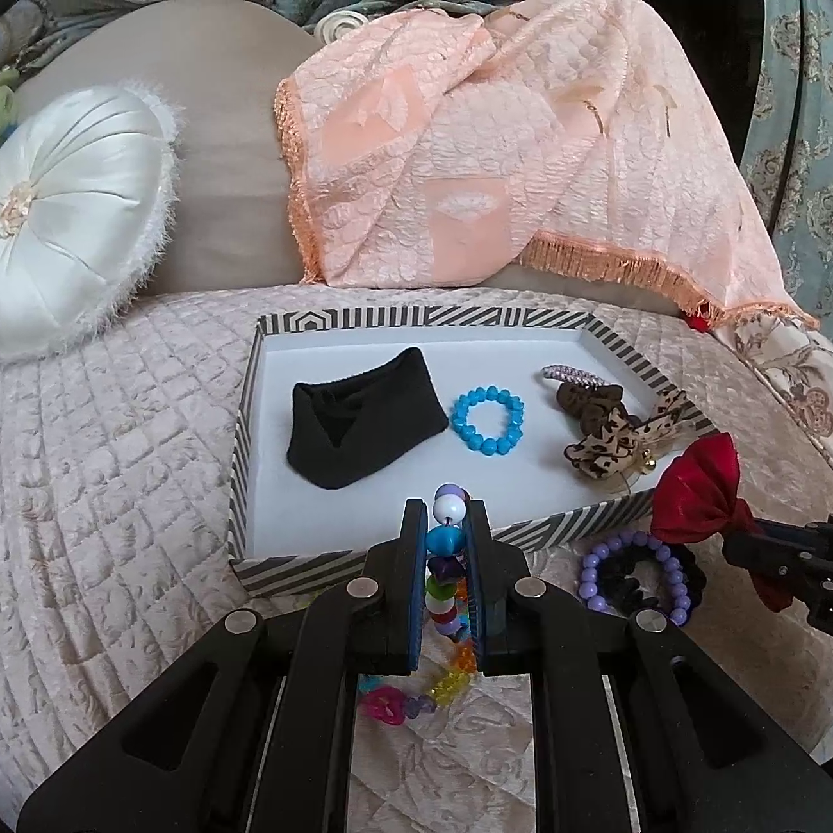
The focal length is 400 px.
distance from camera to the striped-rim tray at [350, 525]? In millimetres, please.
199 millimetres
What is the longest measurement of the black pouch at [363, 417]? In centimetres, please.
9.4 centimetres
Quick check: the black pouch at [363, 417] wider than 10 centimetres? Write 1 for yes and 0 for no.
0
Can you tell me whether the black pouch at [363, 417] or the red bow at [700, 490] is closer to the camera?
the red bow
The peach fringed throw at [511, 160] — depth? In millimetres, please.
407 millimetres
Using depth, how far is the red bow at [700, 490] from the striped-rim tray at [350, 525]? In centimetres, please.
17.9 centimetres
